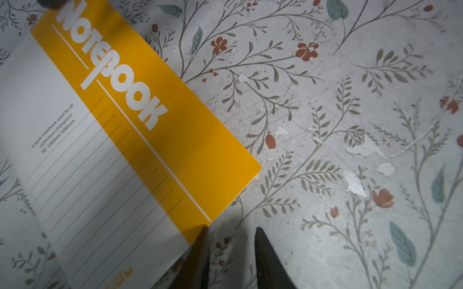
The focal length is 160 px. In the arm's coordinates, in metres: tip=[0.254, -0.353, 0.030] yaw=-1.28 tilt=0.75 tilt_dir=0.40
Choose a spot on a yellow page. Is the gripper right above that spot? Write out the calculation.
Yellow page: at (132, 167)
Going straight down, the gripper lands at: (233, 230)
Error right in the image ≈ -0.075 m
Error up in the image ≈ 0.040 m
Image right, in the arm's axes = (cos(yaw), sin(yaw)) = (cos(-1.28), sin(-1.28)) = (0.287, -0.958)
Image up, in the arm's axes = (-sin(yaw), cos(yaw)) = (0.958, 0.287)
Move = error right × image right + error up × image up = -0.075 × (0.287, -0.958) + 0.040 × (0.958, 0.287) = (0.017, 0.083) m
Target = tip + move = (0.254, -0.353) + (0.017, 0.083) = (0.271, -0.270) m
Length of the move = √(0.017² + 0.083²) = 0.085 m
Lined up (within 0.02 m)? 0.085 ≥ 0.02, so no
